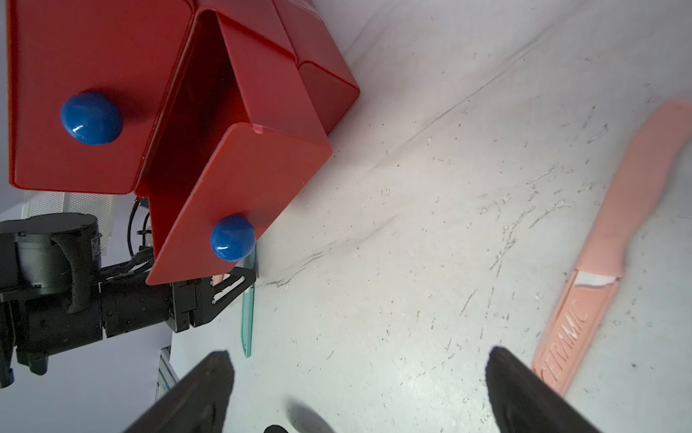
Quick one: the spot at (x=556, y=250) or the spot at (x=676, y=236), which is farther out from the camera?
the spot at (x=556, y=250)

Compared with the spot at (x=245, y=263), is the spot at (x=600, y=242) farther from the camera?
no

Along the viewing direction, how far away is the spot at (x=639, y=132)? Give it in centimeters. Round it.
around 14 centimetres

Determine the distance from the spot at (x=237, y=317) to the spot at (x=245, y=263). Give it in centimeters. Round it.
around 8 centimetres

